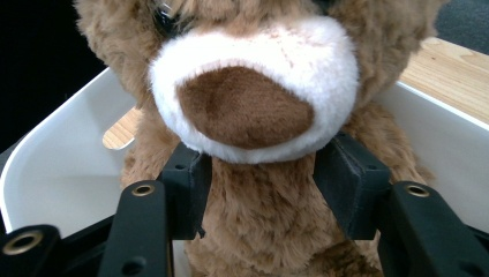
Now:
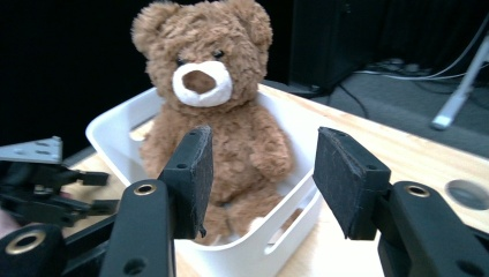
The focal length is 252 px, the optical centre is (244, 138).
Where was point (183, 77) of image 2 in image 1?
[185, 97]
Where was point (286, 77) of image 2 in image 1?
out of view
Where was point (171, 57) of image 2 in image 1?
[127, 4]
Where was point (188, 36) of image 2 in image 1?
out of view
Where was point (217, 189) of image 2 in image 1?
[276, 272]
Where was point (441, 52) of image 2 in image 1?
out of view
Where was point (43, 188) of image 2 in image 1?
out of view
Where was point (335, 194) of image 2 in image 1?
on the gripper
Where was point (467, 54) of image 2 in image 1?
out of view
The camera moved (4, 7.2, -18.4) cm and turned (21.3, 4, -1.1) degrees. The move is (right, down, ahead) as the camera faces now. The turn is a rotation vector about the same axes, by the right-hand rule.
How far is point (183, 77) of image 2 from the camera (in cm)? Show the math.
In image 1: (185, 97)
Lens distortion: small
With the camera's turn undone = (185, 97) rotated by (-21.3, -4, 1.1) degrees = (165, 191)
Shift in y = 191 - 77 = 114 px
Pixels from centre = 191 - 138 = 53 px
Depth = (focal length × move down - pixels from centre × move ahead) / shift = (252 × 7.2 - 53 × (-18.4)) / 114 = (1814.4 - (-975.2)) / 114 = 2789.6 / 114 = 24.5 cm
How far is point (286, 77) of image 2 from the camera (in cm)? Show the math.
In image 1: out of view, so can't triangulate
Estimated depth ≈ 173.6 cm
